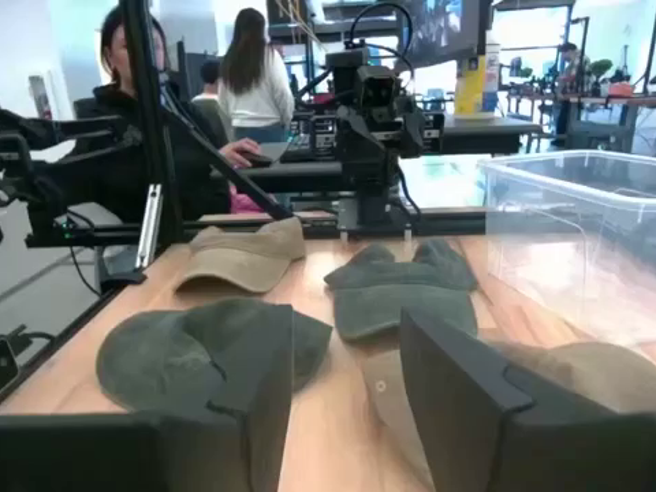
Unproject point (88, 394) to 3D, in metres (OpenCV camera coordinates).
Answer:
(-0.217, 0.134, 0.389)

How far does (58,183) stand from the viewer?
2.750 ft

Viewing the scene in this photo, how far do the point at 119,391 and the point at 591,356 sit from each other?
0.386 metres

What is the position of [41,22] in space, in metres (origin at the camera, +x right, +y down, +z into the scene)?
(-2.240, -1.748, 3.352)

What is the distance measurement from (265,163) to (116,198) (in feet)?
1.181

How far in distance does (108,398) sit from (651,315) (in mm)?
501

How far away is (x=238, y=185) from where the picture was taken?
0.764m

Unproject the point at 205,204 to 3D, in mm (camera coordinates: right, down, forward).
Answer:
(-249, -84, 891)

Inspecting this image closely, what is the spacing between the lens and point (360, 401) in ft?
1.218

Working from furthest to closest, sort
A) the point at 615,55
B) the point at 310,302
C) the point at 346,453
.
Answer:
1. the point at 615,55
2. the point at 310,302
3. the point at 346,453

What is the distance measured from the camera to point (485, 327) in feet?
1.563

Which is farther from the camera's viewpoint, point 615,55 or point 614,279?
point 615,55

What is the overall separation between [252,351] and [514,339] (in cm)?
43.1

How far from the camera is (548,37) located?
4.435 m

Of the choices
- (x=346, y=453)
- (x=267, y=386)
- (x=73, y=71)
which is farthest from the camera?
(x=73, y=71)

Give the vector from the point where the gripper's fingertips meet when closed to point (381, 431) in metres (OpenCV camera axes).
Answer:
(0.035, 0.122, 0.229)

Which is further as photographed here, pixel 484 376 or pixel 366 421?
pixel 366 421

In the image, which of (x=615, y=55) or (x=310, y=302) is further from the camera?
(x=615, y=55)

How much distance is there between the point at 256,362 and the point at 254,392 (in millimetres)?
11

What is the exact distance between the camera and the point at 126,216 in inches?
35.62

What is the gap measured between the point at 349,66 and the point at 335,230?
0.272m

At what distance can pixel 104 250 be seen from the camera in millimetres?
828

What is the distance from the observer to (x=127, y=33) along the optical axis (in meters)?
0.660

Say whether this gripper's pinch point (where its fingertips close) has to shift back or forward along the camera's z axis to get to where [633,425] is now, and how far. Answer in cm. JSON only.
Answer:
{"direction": "back", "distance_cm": 6.8}

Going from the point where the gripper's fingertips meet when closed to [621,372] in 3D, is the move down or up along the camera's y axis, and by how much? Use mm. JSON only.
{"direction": "down", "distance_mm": 73}

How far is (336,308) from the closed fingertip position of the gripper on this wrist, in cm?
39.5

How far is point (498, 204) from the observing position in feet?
1.758
